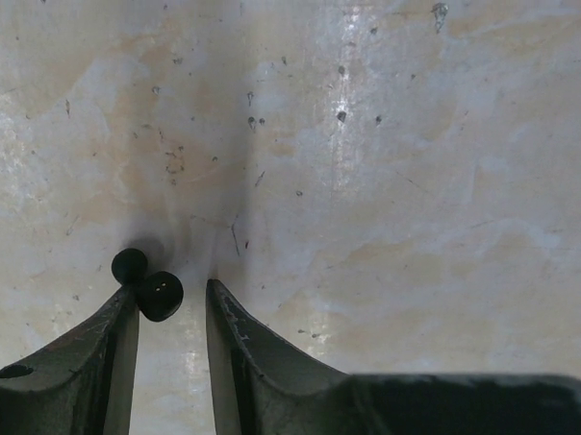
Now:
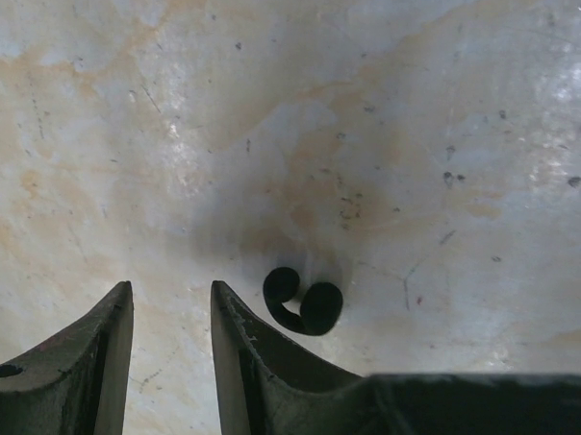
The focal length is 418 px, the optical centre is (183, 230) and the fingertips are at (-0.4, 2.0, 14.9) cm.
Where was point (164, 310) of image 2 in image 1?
[2, 308]
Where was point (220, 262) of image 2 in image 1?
[57, 240]
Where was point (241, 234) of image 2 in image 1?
[74, 205]
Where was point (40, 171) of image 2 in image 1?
out of view
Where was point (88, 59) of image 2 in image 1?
out of view
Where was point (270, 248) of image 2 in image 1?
[104, 215]
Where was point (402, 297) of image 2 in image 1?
[232, 244]
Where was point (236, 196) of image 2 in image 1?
[62, 164]
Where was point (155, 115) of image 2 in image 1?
out of view
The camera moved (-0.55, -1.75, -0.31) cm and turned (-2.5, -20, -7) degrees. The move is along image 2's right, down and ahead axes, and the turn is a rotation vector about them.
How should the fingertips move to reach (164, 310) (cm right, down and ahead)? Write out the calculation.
Match in image 1: (2, 308)
Lens distortion: small
Corrected for the turn = (2, 308) rotated by (2.5, 20, 7) degrees = (152, 271)
Disparity in y = 271 − 310 = -39 px
Pixels from centre = 271 − 230 = 41 px
Depth = (focal length × move down − pixels from centre × move ahead) ÷ disparity = (418 × (-1.75) − 41 × (-0.31)) ÷ (-39) = (-731.5 − (-12.71)) ÷ (-39) = -718.79 ÷ (-39) = 18.4 cm
Right of the camera = (x − centre x) × depth ÷ focal length = (164 − 183) × 18.4 ÷ 418 = -0.8 cm
Down from the camera = (y − centre y) × depth ÷ focal length = (310 − 230) × 18.4 ÷ 418 = 3.5 cm
Offset = (right, down, depth) − fingertips = (-0.8, 3.5, 18.4) − (-0.4, 2.0, 14.9) = (-0.4, 1.5, 3.5) cm
Would closing now pinch that exact spot? no
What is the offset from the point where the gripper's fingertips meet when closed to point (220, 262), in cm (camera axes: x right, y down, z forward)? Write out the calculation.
Match in image 1: (57, 240)
Lens distortion: small
Corrected for the turn = (57, 240) rotated by (2.5, 20, 7) degrees = (207, 216)
Disparity in y = 216 − 262 = -46 px
Pixels from centre = 216 − 230 = -14 px
Depth = (focal length × move down − pixels from centre × move ahead) ÷ disparity = (418 × (-1.75) − (-14) × (-0.31)) ÷ (-46) = (-731.5 − 4.34) ÷ (-46) = -735.84 ÷ (-46) = 16.0 cm
Right of the camera = (x − centre x) × depth ÷ focal length = (220 − 183) × 16.0 ÷ 418 = 1.4 cm
Down from the camera = (y − centre y) × depth ÷ focal length = (262 − 230) × 16.0 ÷ 418 = 1.2 cm
Offset = (right, down, depth) − fingertips = (1.4, 1.2, 16.0) − (-0.4, 2.0, 14.9) = (1.8, -0.8, 1.1) cm
Would closing now pinch that exact spot? maybe
